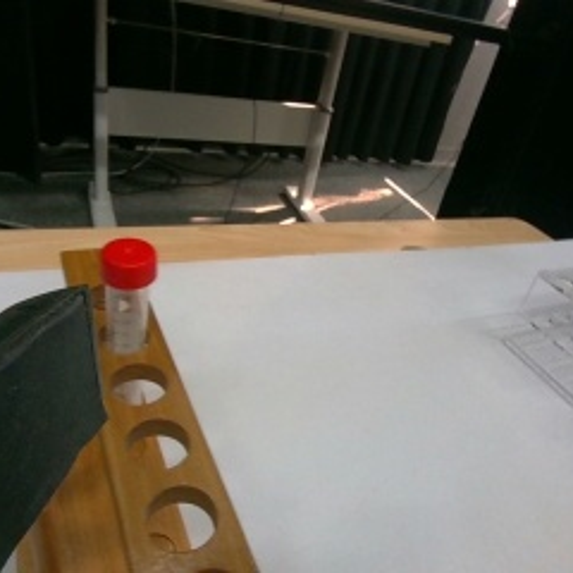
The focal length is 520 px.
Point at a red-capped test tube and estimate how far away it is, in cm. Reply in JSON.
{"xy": [130, 266], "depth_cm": 19.0}
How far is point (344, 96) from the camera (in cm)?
235.1
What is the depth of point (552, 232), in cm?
144.5
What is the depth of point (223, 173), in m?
2.151
